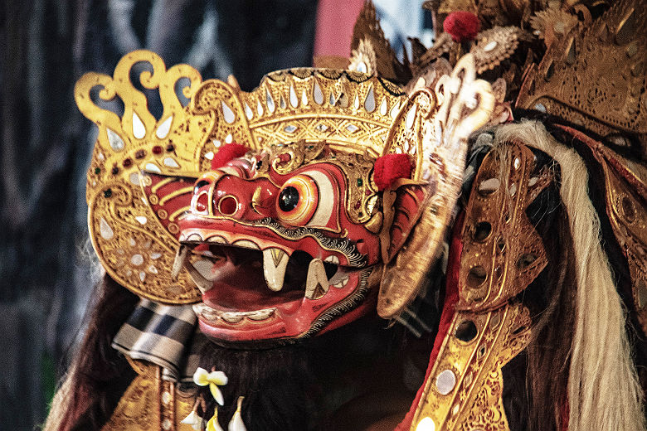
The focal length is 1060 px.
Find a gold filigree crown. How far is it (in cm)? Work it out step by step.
Location: (254, 127)
Edges: (88, 183), (486, 90)
Size in pixels = √((486 - 88)² + (183 - 90)²) = 409 px
Physical size ≈ 57.4 cm
Depth = focal length × physical size / size in pixels = 1060 × 57.4 / 409 = 148.8 cm
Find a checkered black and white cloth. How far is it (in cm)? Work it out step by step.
Location: (162, 338)
Edges: (127, 320), (197, 356)
Size in pixels = √((197 - 127)² + (356 - 320)²) = 79 px
Physical size ≈ 11.1 cm
Depth = focal length × physical size / size in pixels = 1060 × 11.1 / 79 = 148.9 cm
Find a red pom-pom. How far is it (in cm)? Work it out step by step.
Location: (391, 170)
Edges: (375, 180), (409, 158)
Size in pixels = √((409 - 375)² + (180 - 158)²) = 40 px
Physical size ≈ 4.9 cm
Depth = focal length × physical size / size in pixels = 1060 × 4.9 / 40 = 129.8 cm
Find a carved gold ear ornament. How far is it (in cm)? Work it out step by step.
Location: (432, 167)
Edges: (392, 316), (467, 55)
Size in pixels = √((467 - 392)² + (316 - 55)²) = 272 px
Physical size ≈ 32.6 cm
Depth = focal length × physical size / size in pixels = 1060 × 32.6 / 272 = 127.0 cm
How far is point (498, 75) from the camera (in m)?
1.484
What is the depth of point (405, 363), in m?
1.385
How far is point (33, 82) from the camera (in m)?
1.735
